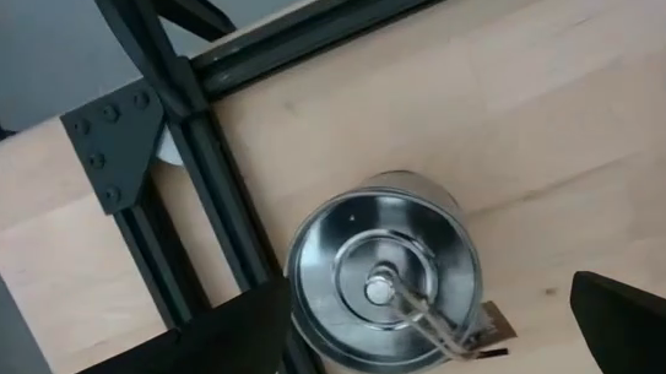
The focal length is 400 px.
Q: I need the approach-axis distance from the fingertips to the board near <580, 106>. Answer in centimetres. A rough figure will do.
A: Around 12 cm forward.
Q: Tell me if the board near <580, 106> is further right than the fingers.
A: yep
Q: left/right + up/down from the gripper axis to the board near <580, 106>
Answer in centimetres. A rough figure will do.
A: It's 9 cm to the right and 4 cm up in the gripper's frame.
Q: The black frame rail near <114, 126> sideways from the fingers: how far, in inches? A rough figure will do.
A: Close to 6 in to the left.
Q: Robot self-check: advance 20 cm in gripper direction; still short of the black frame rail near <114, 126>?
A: nope
